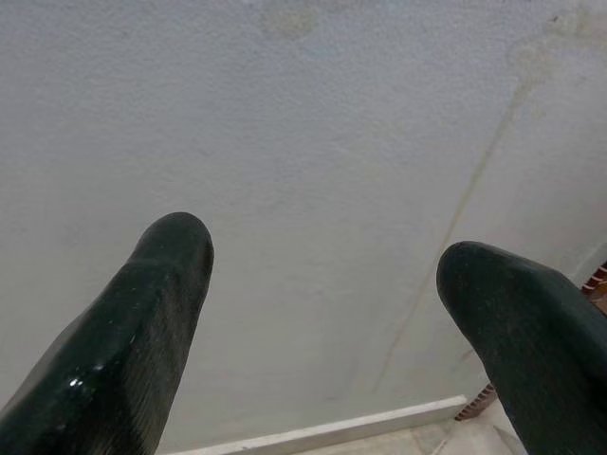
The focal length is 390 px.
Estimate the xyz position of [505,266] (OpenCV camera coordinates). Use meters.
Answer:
(0.042, 0.009, 0.081)

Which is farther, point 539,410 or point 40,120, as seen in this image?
point 40,120

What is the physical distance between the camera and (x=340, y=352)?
0.57 m

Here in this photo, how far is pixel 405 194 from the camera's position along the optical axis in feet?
1.31

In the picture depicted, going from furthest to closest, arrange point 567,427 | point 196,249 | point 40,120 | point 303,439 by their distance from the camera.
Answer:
point 303,439 > point 40,120 > point 196,249 > point 567,427

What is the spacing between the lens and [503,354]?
0.254 feet

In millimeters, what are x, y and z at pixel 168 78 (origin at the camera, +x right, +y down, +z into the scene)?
(-95, -103, 267)

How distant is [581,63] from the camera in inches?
13.92

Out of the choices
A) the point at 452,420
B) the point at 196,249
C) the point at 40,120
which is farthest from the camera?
the point at 452,420

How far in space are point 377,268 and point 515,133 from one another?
8.16 inches

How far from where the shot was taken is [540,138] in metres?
0.40

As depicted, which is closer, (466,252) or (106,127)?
(466,252)

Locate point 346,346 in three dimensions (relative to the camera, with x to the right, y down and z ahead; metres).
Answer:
(0.060, 0.177, 0.567)

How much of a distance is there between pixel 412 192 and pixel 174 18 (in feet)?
0.88

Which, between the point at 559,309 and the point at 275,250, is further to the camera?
the point at 275,250

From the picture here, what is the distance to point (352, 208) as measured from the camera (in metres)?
0.39

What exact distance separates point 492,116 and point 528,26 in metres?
0.08

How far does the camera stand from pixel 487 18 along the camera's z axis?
301 mm

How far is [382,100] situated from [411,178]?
0.10 m

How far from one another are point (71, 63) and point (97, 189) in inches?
3.85

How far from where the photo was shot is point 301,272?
436 mm

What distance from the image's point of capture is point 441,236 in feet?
1.51

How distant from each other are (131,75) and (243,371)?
0.41m
